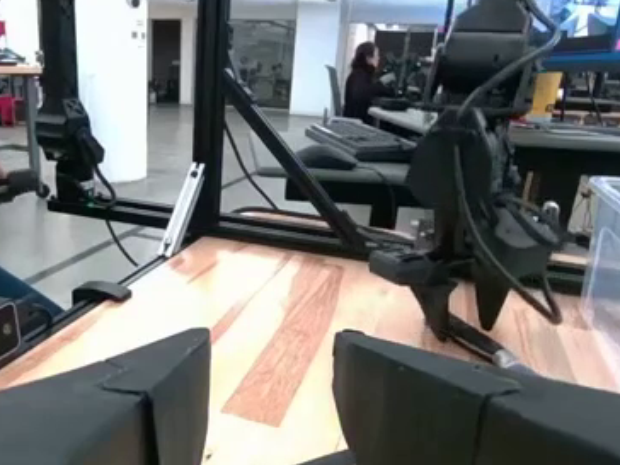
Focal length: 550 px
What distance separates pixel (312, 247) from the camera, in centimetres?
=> It's 79.2 cm away.
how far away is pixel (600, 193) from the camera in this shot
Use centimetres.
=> I'd say 56.3 cm.
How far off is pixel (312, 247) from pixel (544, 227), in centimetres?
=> Close to 35.1 cm.
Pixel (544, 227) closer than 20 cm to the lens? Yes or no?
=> no
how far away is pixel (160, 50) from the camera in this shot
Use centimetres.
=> Pixel (160, 50) sits about 461.6 cm away.
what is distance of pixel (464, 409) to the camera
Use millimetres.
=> I'd estimate 70 mm.
